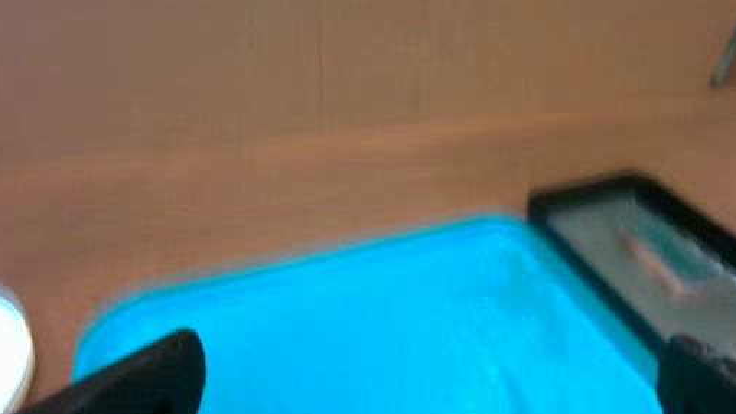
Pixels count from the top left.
Is the light blue plate at pixel (427, 338) positioned less than 70 centimetres from the arm's fingertips? Answer yes or no. Answer: Yes.
